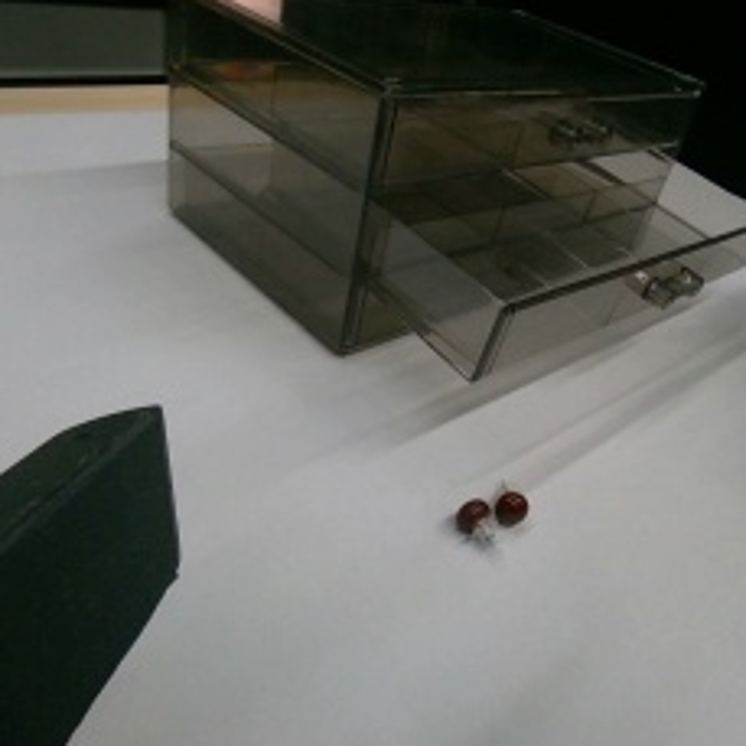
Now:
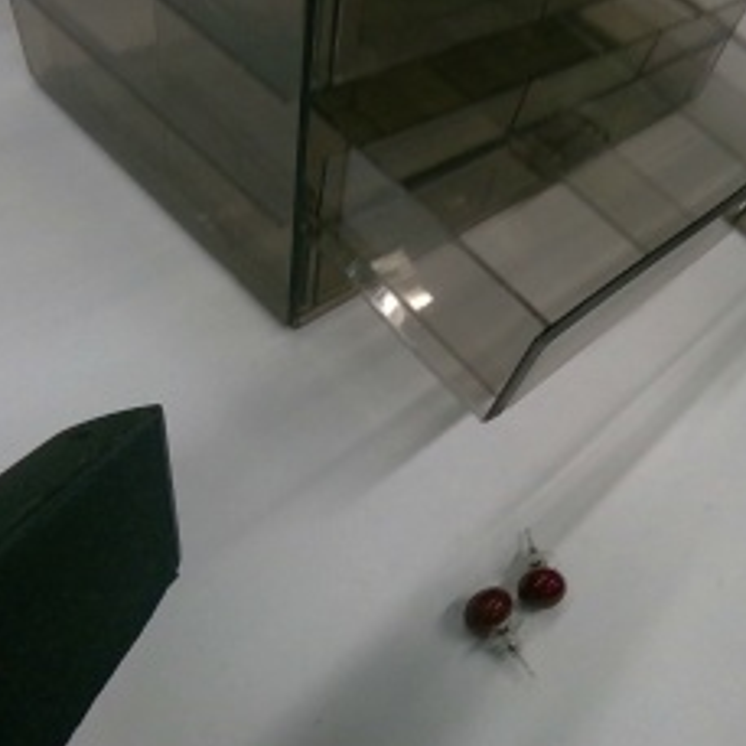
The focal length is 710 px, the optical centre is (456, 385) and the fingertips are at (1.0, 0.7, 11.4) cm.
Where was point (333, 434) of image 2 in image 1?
[367, 417]
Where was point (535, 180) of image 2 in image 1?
[517, 285]
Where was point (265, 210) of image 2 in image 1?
[331, 266]
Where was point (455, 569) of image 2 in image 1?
[448, 498]
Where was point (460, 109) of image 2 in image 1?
[461, 215]
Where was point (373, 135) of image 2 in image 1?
[407, 220]
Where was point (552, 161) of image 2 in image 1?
[528, 274]
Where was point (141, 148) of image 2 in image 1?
[245, 247]
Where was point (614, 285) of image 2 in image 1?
[552, 294]
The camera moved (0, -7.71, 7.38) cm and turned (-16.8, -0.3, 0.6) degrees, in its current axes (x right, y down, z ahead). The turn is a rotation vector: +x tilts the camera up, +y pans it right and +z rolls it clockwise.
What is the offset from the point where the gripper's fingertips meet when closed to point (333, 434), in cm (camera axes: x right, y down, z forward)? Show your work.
Match in image 1: (367, 417)
Lens distortion: small
Without the rotation = (367, 417) rotated by (16.8, 0.3, -0.6) degrees = (367, 206)
Disparity in y = 206 - 434 = -228 px
Pixels from centre = 206 - 385 = -179 px
Depth = (focal length * move down - pixels from centre * move ahead) / disparity = (710 * (-7.71) - (-179) * 7.38) / (-228) = (-5474.1 - (-1321.02)) / (-228) = -4153.08 / (-228) = 18.2 cm
Right of the camera = (x - centre x) * depth / focal length = (333 - 456) * 18.2 / 710 = -3.2 cm
Down from the camera = (y - centre y) * depth / focal length = (434 - 385) * 18.2 / 710 = 1.3 cm
Offset = (right, down, depth) - fingertips = (-3.2, 1.3, 18.2) - (1.0, 0.7, 11.4) = (-4.2, 0.6, 6.8) cm
Between the fingers? no
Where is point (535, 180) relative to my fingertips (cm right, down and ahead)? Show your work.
Match in image 1: (517, 285)
Lens distortion: small
Without the rotation = (517, 285) rotated by (16.8, 0.3, -0.6) degrees = (524, 56)
Disparity in y = 56 - 180 = -124 px
Pixels from centre = 56 - 385 = -329 px
Depth = (focal length * move down - pixels from centre * move ahead) / disparity = (710 * (-7.71) - (-329) * 7.38) / (-124) = (-5474.1 - (-2428.02)) / (-124) = -3046.08 / (-124) = 24.6 cm
Right of the camera = (x - centre x) * depth / focal length = (535 - 456) * 24.6 / 710 = 2.7 cm
Down from the camera = (y - centre y) * depth / focal length = (180 - 385) * 24.6 / 710 = -7.1 cm
Offset = (right, down, depth) - fingertips = (2.7, -7.1, 24.6) - (1.0, 0.7, 11.4) = (1.7, -7.8, 13.2) cm
Between the fingers? no
